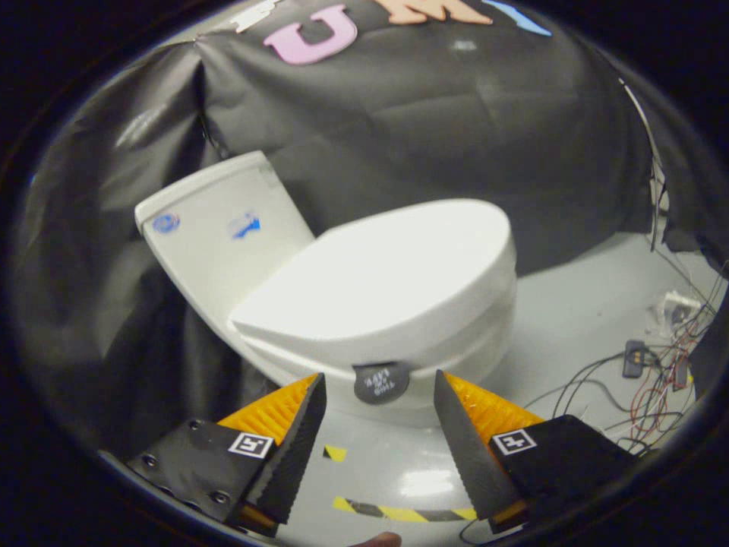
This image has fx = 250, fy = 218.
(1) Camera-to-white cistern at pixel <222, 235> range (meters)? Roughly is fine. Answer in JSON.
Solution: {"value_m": 0.42}
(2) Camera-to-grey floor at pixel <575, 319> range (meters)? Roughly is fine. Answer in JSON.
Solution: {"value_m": 0.52}
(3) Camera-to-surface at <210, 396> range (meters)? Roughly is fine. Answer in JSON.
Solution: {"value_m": 0.49}
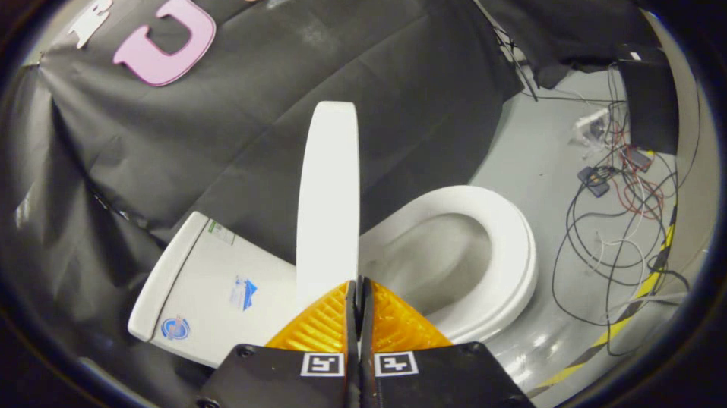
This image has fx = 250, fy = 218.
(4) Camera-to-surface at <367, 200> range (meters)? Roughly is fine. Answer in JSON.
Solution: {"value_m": 0.76}
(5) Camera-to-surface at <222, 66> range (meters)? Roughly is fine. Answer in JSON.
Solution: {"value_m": 0.47}
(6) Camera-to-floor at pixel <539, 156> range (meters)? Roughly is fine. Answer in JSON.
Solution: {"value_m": 0.81}
